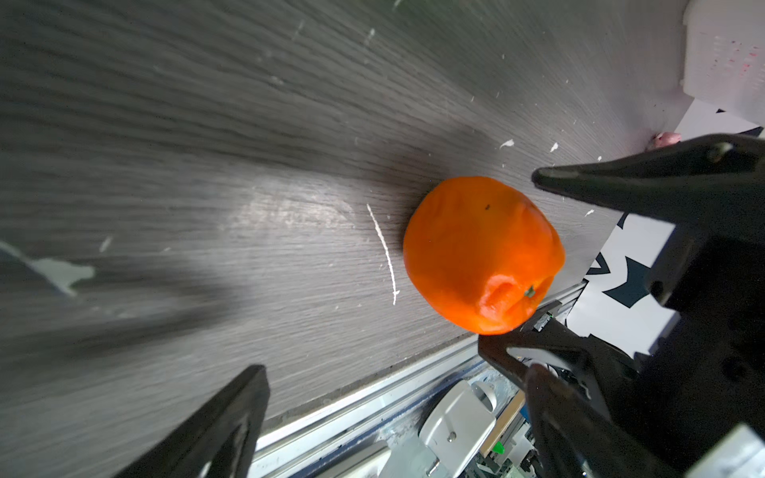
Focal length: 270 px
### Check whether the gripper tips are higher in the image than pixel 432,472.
yes

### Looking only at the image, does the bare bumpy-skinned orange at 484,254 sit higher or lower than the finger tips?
higher

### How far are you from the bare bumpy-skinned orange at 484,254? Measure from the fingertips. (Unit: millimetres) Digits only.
58

